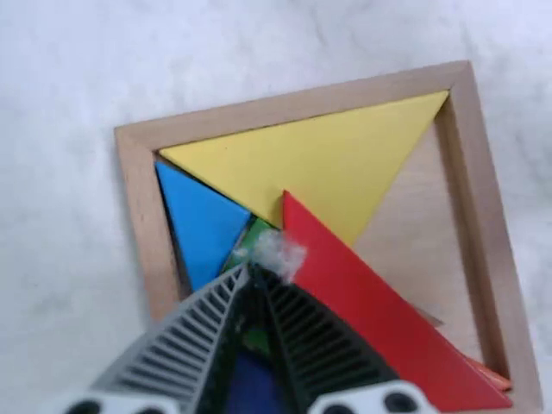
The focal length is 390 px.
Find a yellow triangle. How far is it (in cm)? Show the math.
Pixel: (338, 161)
Edges: (303, 120), (324, 223)
Apparent span = √((324 - 303)² + (223 - 120)²) = 105 px
Real span ≈ 3.5 cm
Distance from the camera = focal length × real span / apparent span = 390 × 3.5 / 105 = 13.0 cm
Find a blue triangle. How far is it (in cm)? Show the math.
Pixel: (210, 222)
Edges: (173, 227), (241, 206)
Apparent span = √((241 - 173)² + (227 - 206)²) = 71 px
Real span ≈ 2.3 cm
Distance from the camera = focal length × real span / apparent span = 390 × 2.3 / 71 = 12.6 cm
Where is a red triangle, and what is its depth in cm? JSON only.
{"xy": [332, 275], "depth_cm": 12.3}
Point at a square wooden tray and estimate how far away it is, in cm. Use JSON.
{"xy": [435, 230], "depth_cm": 13.5}
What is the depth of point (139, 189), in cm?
12.5
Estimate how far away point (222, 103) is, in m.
0.135
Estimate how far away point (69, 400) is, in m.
0.073
